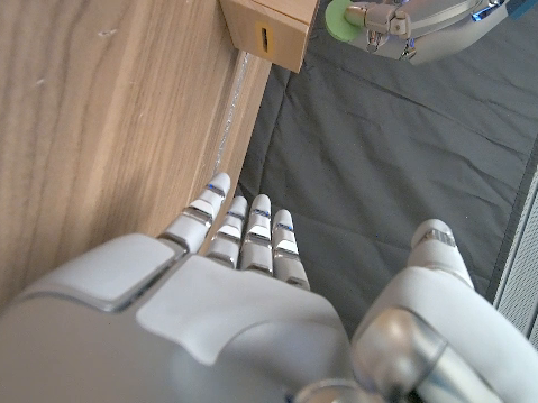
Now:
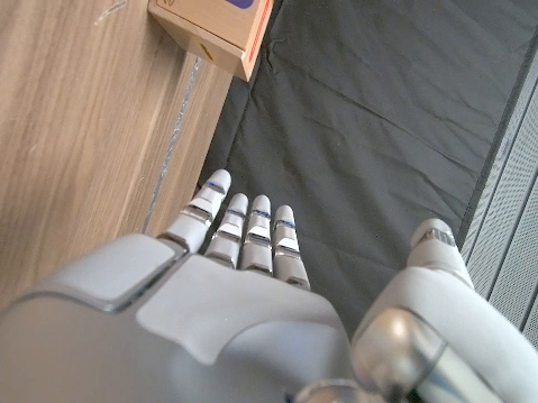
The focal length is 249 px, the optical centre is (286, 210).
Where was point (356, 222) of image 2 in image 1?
[397, 213]
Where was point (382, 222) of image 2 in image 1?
[424, 212]
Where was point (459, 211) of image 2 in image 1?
[509, 197]
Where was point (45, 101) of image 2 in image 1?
[151, 72]
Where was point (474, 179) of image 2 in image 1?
[523, 161]
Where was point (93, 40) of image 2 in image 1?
[184, 19]
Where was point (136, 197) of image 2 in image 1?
[199, 182]
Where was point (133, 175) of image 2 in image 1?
[198, 160]
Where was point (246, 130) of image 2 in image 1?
[282, 127]
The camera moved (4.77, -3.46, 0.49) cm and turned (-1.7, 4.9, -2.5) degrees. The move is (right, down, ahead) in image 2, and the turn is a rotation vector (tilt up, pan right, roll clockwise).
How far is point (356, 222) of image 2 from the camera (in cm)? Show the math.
In image 1: (397, 213)
Lens distortion: small
With the camera's turn undone = (397, 213) rotated by (1.7, -4.9, 2.5) degrees = (372, 210)
Disparity in x = 372 − 356 = 16 px
Pixels from centre = 372 − 286 = 86 px
Depth = (focal length × move right − pixels from centre × move ahead) / disparity = (249 × 4.77 − 86 × 0.49) / 16 = (1187.73 − 42.14) / 16 = 1145.59 / 16 = 71.6 cm
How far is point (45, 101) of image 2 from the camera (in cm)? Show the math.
In image 1: (151, 72)
Lens distortion: small, but non-square pixels can throw off triangulation
Estimated depth ≈ 15.6 cm
